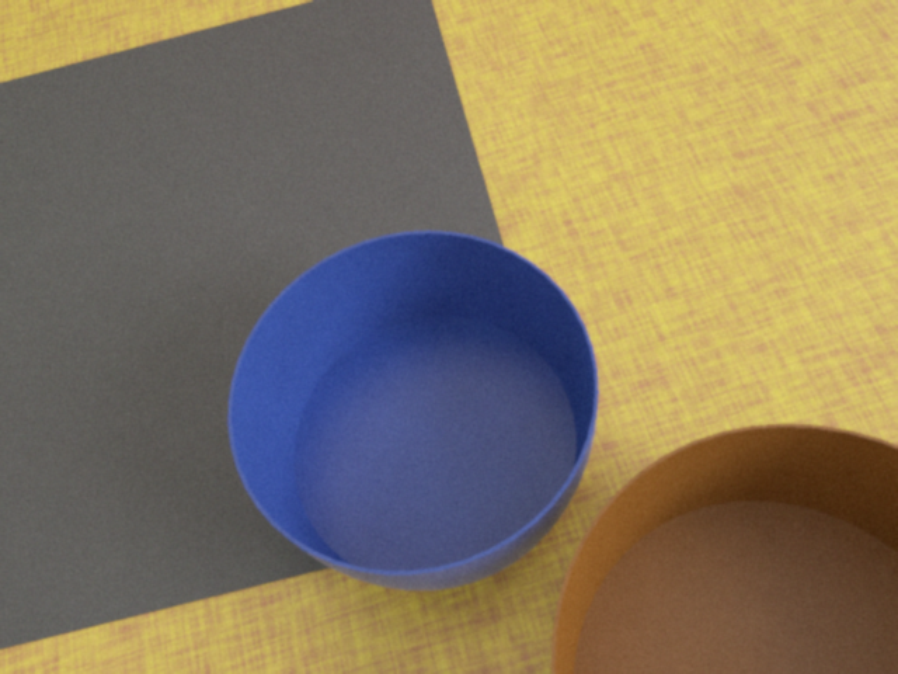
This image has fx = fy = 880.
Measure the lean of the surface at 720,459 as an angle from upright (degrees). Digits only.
3
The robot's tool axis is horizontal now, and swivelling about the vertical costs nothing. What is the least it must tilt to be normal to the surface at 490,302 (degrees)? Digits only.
11
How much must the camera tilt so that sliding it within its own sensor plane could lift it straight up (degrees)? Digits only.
61
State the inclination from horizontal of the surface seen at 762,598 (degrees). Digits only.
0
